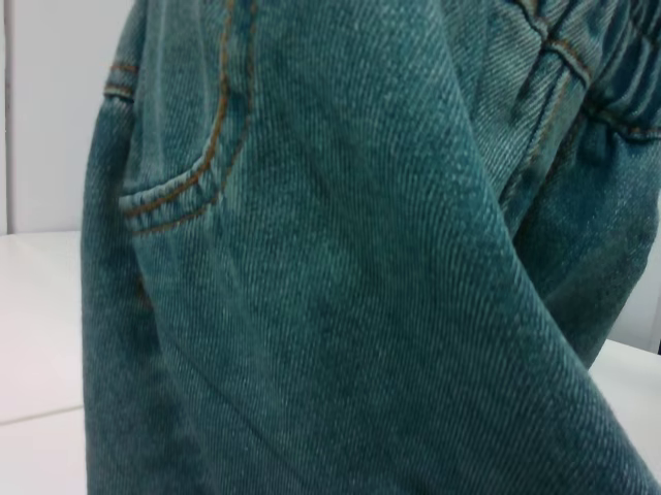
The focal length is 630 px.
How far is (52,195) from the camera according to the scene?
0.93 meters

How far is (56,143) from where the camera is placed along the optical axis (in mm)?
921

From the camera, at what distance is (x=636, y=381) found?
51.4 cm

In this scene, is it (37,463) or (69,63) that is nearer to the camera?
(37,463)

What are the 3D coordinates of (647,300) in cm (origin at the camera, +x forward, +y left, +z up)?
(66.5, -33.8, -5.1)

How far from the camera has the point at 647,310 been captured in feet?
2.18

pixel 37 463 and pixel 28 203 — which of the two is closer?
pixel 37 463

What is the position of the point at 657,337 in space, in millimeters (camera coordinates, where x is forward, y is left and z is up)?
(662, -347, -90)

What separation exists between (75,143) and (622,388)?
31.22 inches

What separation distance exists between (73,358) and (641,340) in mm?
557

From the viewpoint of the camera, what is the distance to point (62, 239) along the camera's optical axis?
0.90m

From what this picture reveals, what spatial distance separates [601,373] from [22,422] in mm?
435

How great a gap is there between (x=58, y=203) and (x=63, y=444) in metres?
0.66

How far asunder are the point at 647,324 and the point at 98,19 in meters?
0.83

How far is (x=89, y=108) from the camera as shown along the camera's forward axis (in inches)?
37.12

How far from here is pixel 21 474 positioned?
1.064ft

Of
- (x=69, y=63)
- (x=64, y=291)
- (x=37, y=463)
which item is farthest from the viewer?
(x=69, y=63)

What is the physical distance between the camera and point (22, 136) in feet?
2.91

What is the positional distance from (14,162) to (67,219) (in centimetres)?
11.1

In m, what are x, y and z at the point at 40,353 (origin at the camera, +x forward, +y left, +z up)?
(0.486, 0.217, -0.078)

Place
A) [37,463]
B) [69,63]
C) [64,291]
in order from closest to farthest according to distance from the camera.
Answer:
1. [37,463]
2. [64,291]
3. [69,63]

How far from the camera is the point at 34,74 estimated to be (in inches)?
34.66
